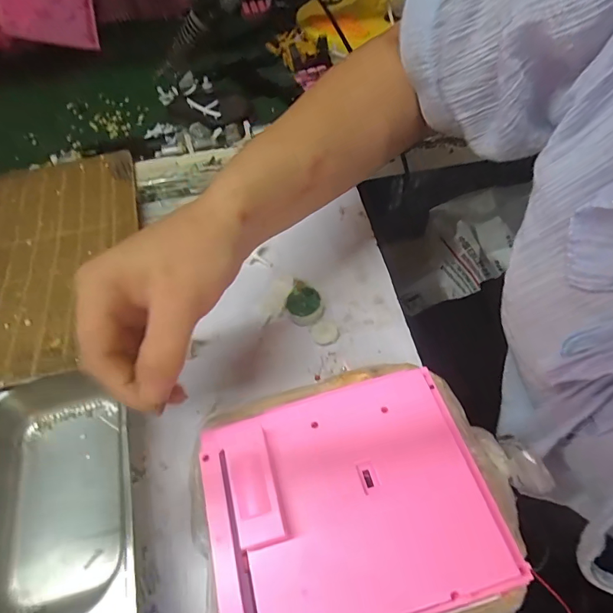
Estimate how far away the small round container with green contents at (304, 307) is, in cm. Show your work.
Edge pixels: (304, 283), (304, 326)
Actual span ~ 3.8 cm
Span in the image = 326 - 283 = 43 px
Focal length ~ 420 px
Depth = focal length * actual span / span in the image = 420 * 3.8 / 43 = 37.1 cm
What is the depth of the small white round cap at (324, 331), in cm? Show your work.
Edge pixels: (310, 333), (339, 333)
Actual span ~ 2.5 cm
Span in the image = 339 - 310 = 29 px
Depth = focal length * actual span / span in the image = 420 * 2.5 / 29 = 36.2 cm
